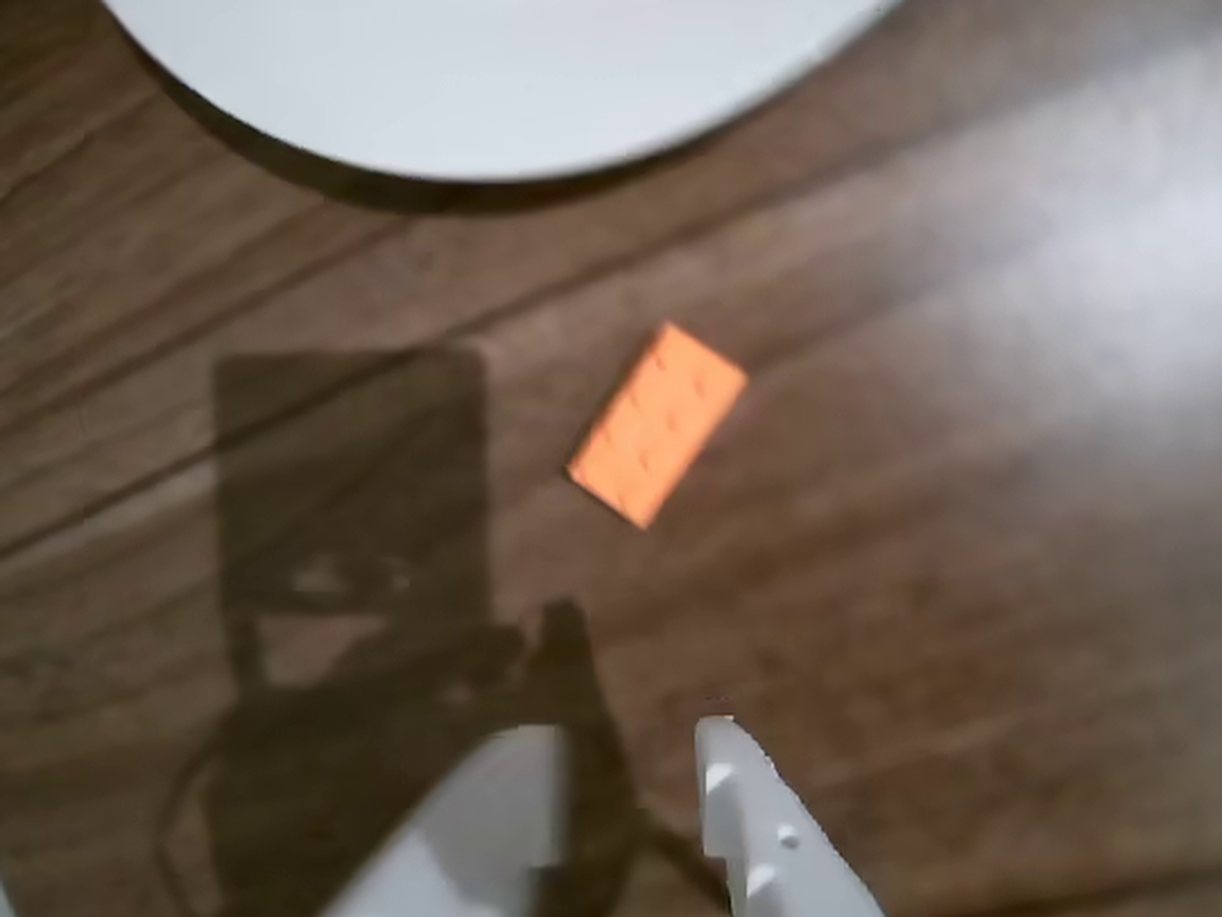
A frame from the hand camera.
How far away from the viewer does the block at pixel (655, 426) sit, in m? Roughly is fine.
Approx. 0.15 meters.
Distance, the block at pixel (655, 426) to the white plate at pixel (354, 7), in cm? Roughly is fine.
Approx. 10 centimeters.
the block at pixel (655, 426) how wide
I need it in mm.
Approx. 19 millimeters.
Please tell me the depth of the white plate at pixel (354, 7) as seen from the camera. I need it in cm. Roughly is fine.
Approx. 15 centimeters.
